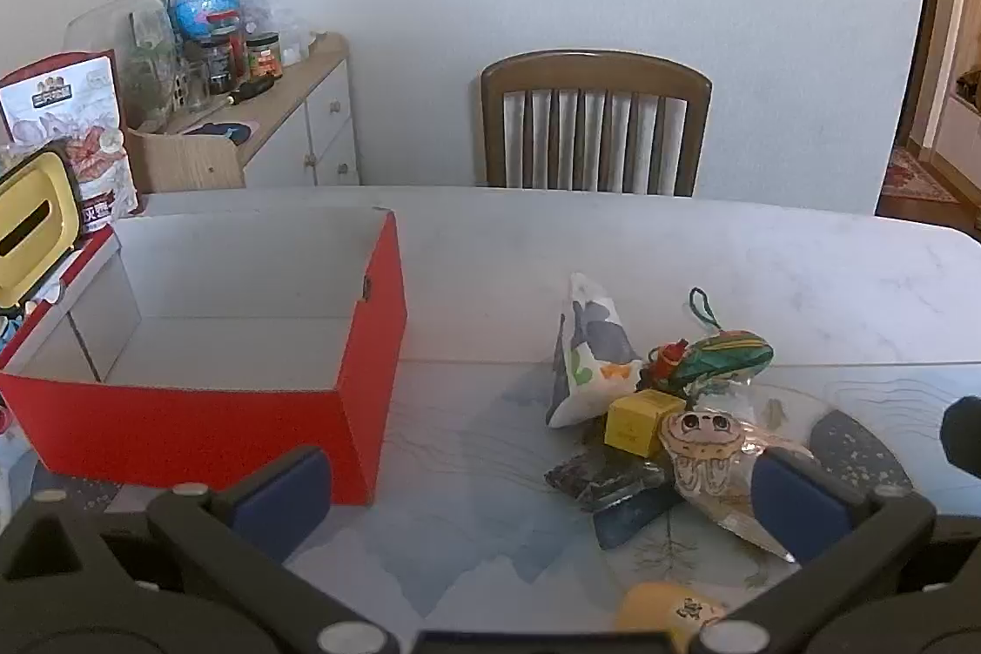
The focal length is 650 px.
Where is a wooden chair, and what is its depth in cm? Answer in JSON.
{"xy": [594, 116], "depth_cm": 131.3}
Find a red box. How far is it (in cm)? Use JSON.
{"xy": [211, 421], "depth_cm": 35.2}
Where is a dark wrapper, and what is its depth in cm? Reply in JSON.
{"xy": [604, 477], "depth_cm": 40.5}
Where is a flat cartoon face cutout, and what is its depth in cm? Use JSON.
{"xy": [703, 448], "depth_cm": 37.8}
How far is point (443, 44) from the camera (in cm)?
129.2
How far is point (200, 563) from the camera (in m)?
0.070
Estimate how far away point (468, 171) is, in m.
1.466
